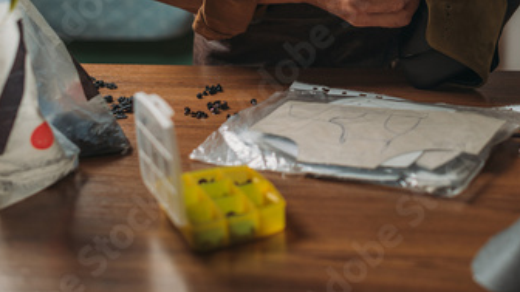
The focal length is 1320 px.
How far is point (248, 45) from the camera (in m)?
1.78
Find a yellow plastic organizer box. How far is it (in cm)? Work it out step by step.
Position in the image: (201, 189)
Endpoints: (135, 125), (262, 237)
Span in pixels = √((262 - 135)² + (237 - 125)²) = 169 px
Physical span ≈ 15.4 cm
Distance from the camera = focal length × physical span / span in pixels = 1320 × 15.4 / 169 = 120.3 cm
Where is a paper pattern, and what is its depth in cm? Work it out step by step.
Position in the image: (378, 132)
Endpoints: (254, 129), (492, 135)
Span in pixels = √((492 - 254)² + (135 - 129)²) = 238 px
Physical span ≈ 24.6 cm
Distance from the camera = focal length × physical span / span in pixels = 1320 × 24.6 / 238 = 136.4 cm
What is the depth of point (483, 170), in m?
1.31
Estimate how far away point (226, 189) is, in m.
1.24
